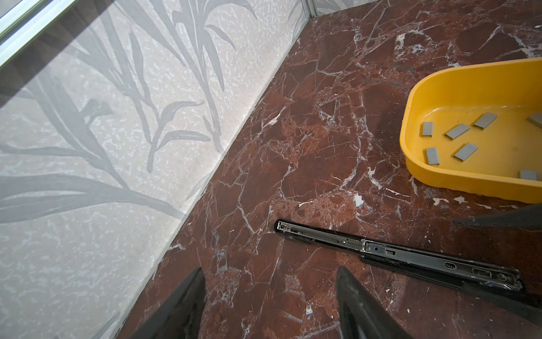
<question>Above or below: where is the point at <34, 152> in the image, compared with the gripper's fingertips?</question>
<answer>above</answer>
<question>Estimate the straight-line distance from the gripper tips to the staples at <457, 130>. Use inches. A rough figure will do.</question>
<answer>about 14 inches</answer>
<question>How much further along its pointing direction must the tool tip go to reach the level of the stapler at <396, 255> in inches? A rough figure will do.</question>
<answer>about 4 inches</answer>
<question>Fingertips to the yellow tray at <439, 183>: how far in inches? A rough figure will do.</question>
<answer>about 11 inches</answer>
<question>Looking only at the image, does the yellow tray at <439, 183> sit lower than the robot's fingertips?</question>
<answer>no</answer>
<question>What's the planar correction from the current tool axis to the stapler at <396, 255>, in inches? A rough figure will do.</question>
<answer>right 6 inches, down 4 inches</answer>
